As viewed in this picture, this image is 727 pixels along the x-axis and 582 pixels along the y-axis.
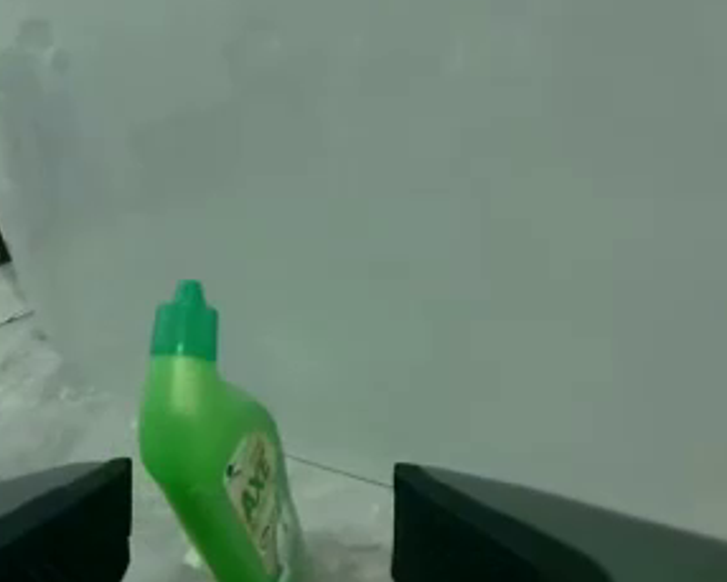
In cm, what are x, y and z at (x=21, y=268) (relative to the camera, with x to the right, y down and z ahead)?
(-51.7, -3.3, 43.7)

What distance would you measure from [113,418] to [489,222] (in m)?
0.505

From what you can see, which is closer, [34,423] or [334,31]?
[334,31]

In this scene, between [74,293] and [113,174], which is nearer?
[113,174]

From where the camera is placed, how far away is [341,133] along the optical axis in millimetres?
212

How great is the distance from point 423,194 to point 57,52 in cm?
34.0

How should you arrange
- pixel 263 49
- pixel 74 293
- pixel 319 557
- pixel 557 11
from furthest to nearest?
pixel 74 293
pixel 319 557
pixel 263 49
pixel 557 11

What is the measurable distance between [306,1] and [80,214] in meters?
0.314

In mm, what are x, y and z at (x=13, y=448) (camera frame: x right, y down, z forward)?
(-455, 227, 359)

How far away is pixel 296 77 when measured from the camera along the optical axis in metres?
0.203

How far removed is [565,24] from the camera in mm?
153

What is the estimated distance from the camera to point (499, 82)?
176 mm

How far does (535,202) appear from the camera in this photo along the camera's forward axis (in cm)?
19.7

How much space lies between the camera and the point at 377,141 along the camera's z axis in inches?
8.20

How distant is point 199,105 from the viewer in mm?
228

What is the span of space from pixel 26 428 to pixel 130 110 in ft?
1.596

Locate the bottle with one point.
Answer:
(222, 484)

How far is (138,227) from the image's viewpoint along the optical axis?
0.301m
